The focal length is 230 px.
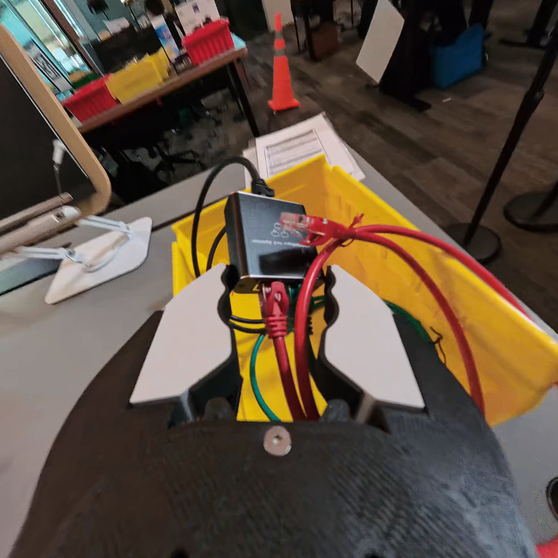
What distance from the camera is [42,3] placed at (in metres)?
3.62

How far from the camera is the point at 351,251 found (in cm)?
28.9

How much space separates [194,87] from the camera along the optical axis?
1.39 meters

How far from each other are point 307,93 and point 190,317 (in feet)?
11.17

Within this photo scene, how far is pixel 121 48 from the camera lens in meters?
1.87

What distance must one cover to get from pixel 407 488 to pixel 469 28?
2.69 meters

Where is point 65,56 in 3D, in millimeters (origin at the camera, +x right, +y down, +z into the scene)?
(-3950, -4122, 4332)

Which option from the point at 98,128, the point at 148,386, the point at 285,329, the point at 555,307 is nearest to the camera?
the point at 148,386

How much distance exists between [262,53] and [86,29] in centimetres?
352.4

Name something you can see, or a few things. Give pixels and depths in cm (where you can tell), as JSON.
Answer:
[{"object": "black switch box", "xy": [268, 238], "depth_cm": 13.2}, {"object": "paper sheet", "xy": [296, 148], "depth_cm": 53.1}, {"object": "black cable", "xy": [195, 230]}, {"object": "orange cone", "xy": [282, 75], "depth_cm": 238.7}, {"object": "red cord", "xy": [274, 305]}, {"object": "yellow bin", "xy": [377, 271], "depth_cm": 25.4}]

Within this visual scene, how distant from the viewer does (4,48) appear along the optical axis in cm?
26.3

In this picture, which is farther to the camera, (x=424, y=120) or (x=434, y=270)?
(x=424, y=120)

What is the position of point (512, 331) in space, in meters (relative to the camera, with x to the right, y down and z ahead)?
(0.135, 0.030, 0.135)

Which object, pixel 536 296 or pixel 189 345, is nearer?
pixel 189 345

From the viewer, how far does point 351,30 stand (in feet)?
11.98

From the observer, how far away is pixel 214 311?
92 millimetres

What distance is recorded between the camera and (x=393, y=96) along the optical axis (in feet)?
6.72

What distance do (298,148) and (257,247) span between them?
48.8 cm
